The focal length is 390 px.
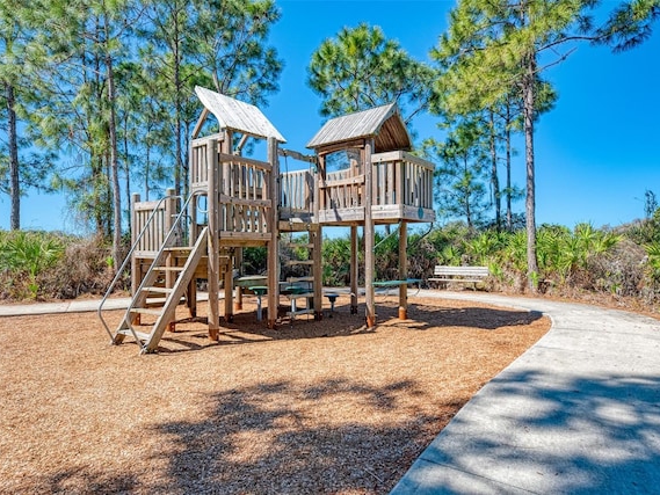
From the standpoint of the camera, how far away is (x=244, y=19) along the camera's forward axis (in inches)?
687

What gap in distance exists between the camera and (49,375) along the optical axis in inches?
179

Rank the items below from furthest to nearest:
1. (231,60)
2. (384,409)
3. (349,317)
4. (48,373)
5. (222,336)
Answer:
(231,60) > (349,317) > (222,336) > (48,373) > (384,409)

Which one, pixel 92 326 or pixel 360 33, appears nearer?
pixel 92 326

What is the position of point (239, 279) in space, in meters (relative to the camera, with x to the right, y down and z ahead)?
(-1.93, 0.69, 8.29)

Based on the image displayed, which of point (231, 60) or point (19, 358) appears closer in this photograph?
point (19, 358)

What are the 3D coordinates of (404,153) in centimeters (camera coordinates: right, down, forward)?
(133, -168, 695)

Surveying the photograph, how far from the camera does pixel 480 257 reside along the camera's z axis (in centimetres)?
1456

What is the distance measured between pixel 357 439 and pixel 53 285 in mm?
12634

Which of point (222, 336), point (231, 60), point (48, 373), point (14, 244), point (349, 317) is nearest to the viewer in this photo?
point (48, 373)

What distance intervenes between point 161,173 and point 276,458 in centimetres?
1928

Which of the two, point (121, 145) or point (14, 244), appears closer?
point (14, 244)

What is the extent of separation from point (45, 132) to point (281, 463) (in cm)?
1702

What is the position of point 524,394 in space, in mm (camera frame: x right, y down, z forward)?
(1756, 1327, 3502)

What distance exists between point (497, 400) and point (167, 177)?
19367 mm

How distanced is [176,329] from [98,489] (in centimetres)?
517

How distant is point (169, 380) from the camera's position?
4.29 metres

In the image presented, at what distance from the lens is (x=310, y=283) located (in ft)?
30.3

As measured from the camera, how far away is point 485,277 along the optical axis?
13523mm

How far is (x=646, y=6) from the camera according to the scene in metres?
10.8

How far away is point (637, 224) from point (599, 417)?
14.6 m

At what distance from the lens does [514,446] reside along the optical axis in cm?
259

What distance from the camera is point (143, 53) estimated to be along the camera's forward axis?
632 inches
